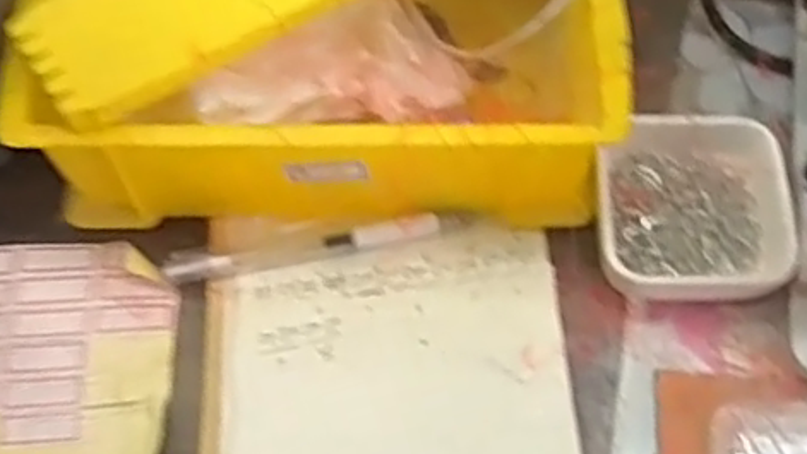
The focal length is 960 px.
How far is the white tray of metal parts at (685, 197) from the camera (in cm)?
42.7
